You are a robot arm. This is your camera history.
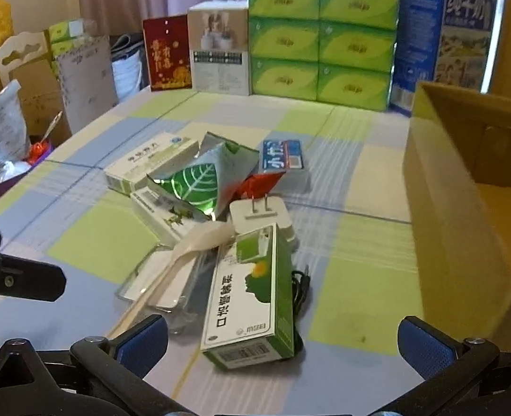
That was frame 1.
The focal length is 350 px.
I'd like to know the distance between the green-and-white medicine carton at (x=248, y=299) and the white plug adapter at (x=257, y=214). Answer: 0.113 m
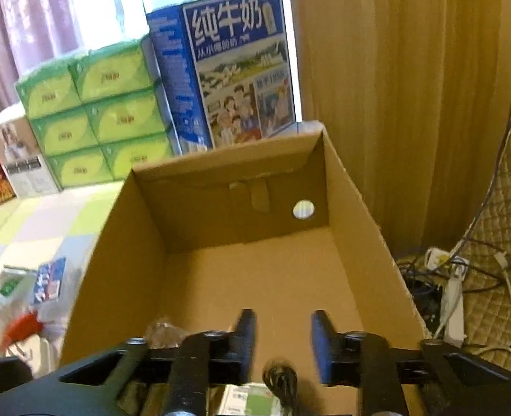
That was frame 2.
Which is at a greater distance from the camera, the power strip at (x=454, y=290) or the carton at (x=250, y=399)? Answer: the power strip
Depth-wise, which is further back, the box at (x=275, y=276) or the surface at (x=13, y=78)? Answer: the surface at (x=13, y=78)
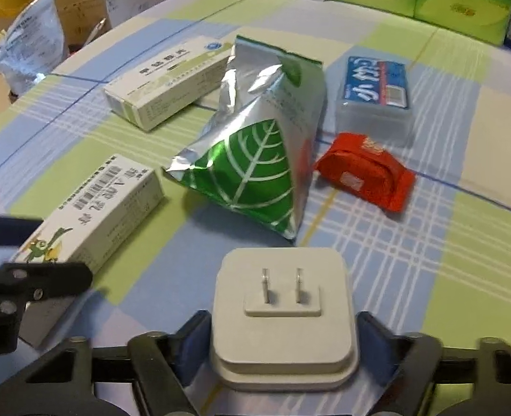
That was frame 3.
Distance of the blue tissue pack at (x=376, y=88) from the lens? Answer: 0.237 m
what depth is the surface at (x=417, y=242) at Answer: 0.188 m
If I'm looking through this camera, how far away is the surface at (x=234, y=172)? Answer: 0.193 m
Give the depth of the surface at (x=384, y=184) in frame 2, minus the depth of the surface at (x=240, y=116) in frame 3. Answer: 0.572 m
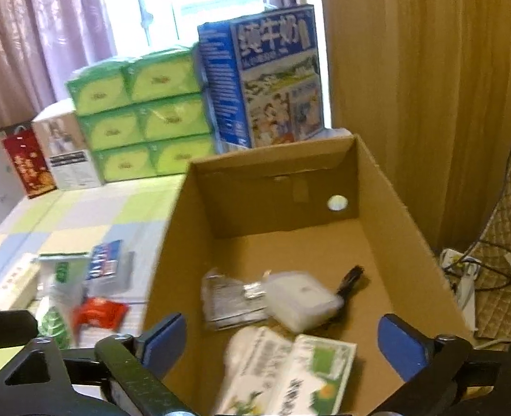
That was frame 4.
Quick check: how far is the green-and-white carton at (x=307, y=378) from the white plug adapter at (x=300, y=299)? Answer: 0.077 m
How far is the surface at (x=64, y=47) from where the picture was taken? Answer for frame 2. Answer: 1.315 m
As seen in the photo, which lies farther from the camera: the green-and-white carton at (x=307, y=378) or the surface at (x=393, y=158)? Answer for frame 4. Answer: the surface at (x=393, y=158)
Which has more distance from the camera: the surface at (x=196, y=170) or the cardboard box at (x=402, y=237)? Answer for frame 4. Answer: the surface at (x=196, y=170)
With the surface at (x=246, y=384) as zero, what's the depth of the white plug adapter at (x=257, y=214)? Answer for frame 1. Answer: 0.111 m
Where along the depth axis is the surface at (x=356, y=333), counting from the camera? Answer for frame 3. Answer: 0.120 m
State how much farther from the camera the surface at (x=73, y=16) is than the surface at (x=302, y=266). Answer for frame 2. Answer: 0.833 m
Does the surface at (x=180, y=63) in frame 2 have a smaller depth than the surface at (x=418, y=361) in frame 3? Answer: no
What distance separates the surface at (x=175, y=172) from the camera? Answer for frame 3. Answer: 0.196 m
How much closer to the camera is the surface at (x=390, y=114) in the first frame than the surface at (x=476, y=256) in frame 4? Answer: 0.140 m
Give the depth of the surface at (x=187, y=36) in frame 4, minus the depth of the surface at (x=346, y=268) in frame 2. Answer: 1.248 m
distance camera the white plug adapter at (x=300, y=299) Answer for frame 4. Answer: 0.324 m
